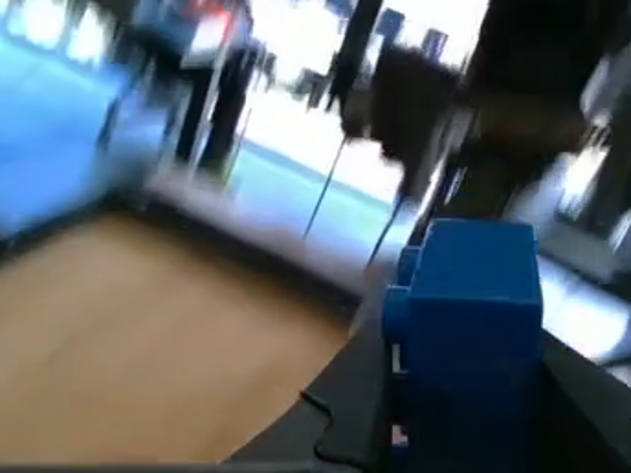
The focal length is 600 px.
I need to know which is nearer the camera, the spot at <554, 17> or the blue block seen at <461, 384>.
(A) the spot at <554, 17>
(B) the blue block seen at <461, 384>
B
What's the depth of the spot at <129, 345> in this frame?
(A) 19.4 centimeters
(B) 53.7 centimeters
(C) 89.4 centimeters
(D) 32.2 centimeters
B
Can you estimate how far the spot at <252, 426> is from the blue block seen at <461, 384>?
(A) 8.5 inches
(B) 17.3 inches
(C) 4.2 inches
B
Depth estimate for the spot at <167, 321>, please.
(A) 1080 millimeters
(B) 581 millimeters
B
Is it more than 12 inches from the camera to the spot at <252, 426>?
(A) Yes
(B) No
A
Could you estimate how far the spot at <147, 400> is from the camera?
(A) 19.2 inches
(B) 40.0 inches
A
